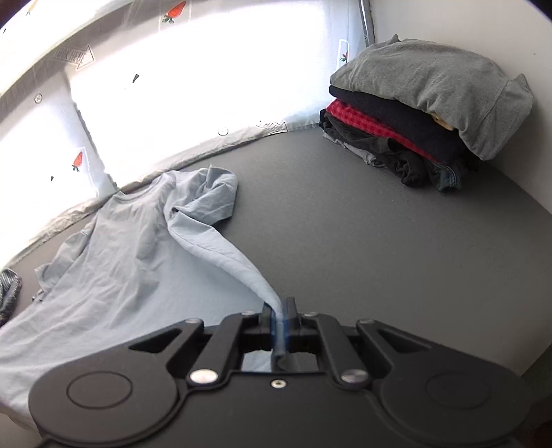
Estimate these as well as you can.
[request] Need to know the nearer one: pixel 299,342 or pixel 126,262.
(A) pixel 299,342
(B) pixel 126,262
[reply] A
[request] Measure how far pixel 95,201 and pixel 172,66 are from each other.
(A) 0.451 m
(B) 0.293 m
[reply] A
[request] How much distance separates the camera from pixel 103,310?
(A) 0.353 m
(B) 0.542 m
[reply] A
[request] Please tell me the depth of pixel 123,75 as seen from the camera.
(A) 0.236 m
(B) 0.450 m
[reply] B
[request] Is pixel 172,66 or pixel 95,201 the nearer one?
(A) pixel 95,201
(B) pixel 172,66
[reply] B
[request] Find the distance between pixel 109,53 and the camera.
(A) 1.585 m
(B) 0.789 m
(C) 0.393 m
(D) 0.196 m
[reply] C
